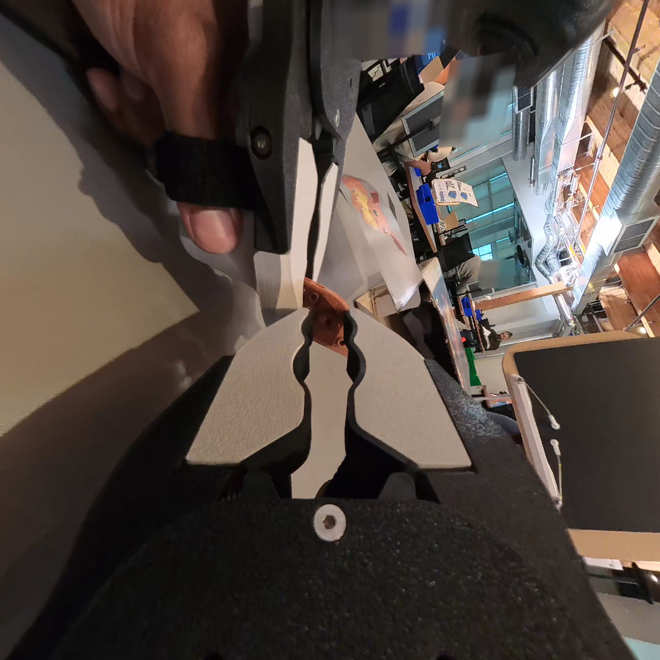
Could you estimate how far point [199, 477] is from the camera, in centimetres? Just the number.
6.0

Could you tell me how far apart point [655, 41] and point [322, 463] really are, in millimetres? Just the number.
5575

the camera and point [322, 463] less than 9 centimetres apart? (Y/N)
N

